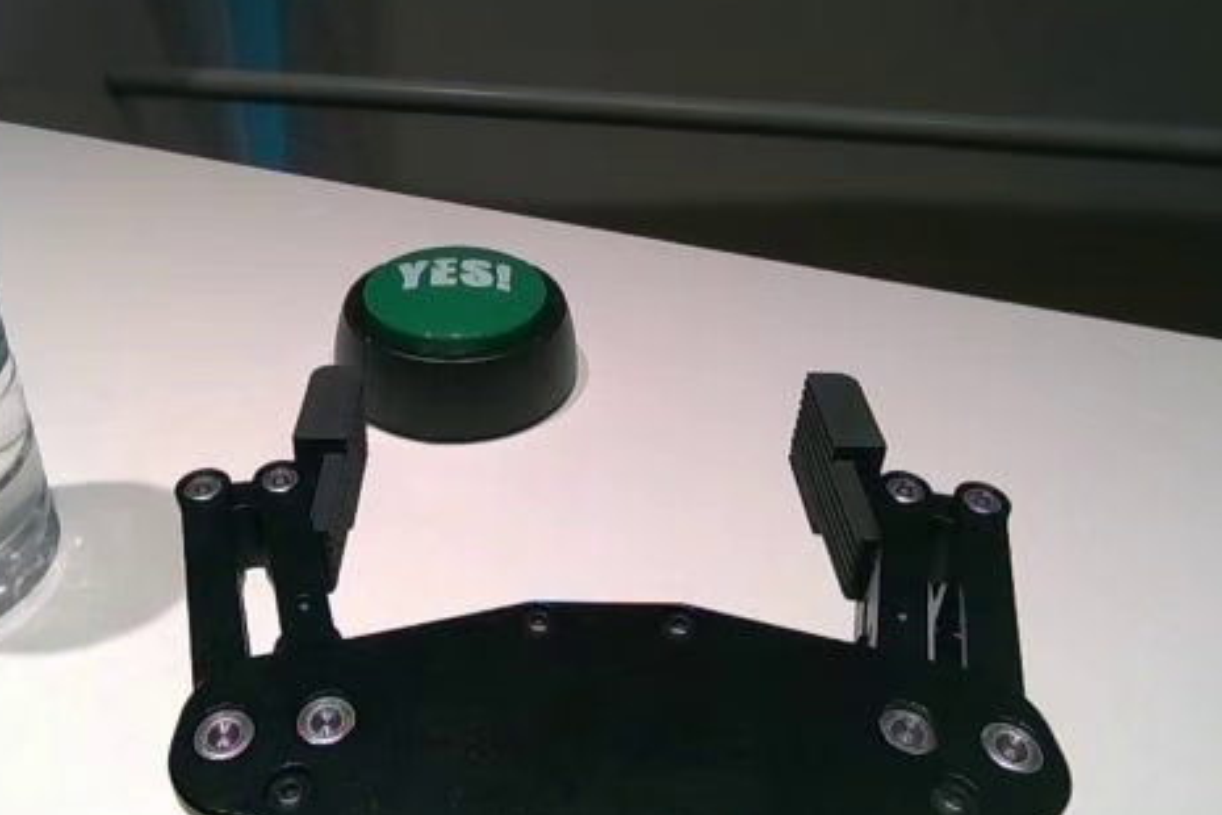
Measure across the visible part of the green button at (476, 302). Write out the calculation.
Physical span ~ 6.1 cm
Edges: (366, 302), (545, 302)
Span in pixels = 545 - 366 = 179 px
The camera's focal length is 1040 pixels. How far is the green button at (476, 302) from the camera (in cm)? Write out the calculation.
Depth = focal length * physical span / span in pixels = 1040 * 6.1 / 179 = 35.4 cm
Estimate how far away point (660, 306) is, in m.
0.417
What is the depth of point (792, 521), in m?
0.307
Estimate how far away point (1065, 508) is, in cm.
30.9
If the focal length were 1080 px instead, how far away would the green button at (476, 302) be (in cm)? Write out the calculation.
Depth = focal length * physical span / span in pixels = 1080 * 6.1 / 179 = 36.8 cm
